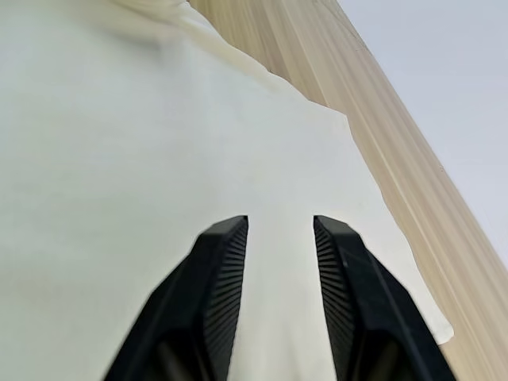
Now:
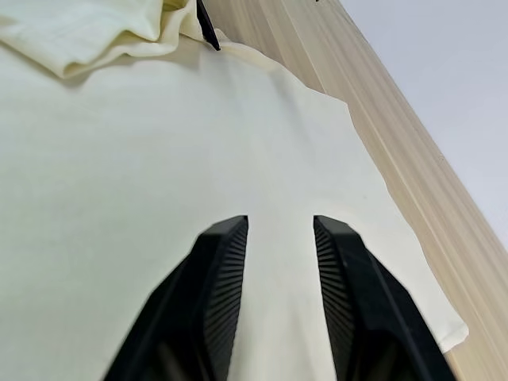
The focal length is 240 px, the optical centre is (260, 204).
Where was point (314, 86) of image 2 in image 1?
[316, 99]
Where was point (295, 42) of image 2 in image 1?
[299, 57]
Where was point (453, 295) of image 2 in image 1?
[442, 300]
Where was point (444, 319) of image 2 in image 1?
[431, 320]
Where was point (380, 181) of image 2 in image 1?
[375, 189]
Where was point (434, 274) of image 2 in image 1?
[423, 278]
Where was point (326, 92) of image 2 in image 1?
[327, 104]
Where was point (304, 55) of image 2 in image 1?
[307, 69]
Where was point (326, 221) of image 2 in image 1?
on the gripper
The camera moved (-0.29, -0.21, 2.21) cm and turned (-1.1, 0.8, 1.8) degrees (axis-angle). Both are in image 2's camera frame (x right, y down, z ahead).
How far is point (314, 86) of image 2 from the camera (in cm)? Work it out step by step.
Match in image 1: (316, 99)
Lens distortion: small
Corrected for the turn = (316, 99) rotated by (1.1, -0.8, -1.8) degrees = (310, 92)
Shift in y = 92 - 86 = 6 px, too small to triangulate
Depth ≈ 37.2 cm
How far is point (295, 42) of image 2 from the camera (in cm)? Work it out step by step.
Match in image 1: (299, 57)
Lens distortion: small
Corrected for the turn = (299, 57) rotated by (1.1, -0.8, -1.8) degrees = (291, 50)
Shift in y = 50 - 42 = 8 px, too small to triangulate
Depth ≈ 40.5 cm
